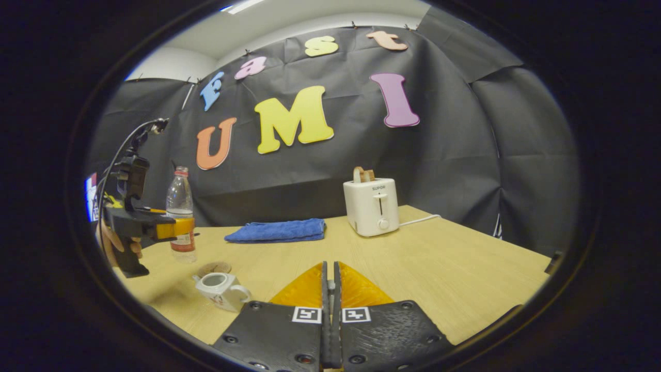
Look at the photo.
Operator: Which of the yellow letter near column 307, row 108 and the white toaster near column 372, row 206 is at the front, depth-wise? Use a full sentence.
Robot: Of the yellow letter near column 307, row 108 and the white toaster near column 372, row 206, the one in front from the camera's view is the white toaster.
